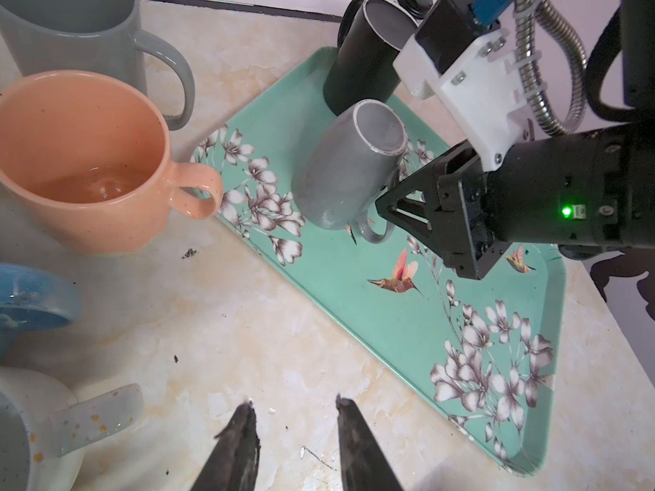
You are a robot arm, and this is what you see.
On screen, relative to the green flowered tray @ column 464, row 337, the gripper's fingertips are lower.
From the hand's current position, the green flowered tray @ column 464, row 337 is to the right.
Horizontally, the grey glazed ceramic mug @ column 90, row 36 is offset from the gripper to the left.
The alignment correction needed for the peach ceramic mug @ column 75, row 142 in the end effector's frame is 15.7 cm left and 5.8 cm up.
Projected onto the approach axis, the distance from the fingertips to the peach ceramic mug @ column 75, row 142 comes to 16.6 cm.
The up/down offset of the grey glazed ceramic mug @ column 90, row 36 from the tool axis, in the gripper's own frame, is 11.5 cm up.
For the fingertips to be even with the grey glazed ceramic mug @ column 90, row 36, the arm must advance 14.1 cm.
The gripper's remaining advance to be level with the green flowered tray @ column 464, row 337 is 19.1 cm.
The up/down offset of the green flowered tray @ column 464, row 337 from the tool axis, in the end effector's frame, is 13.9 cm down.
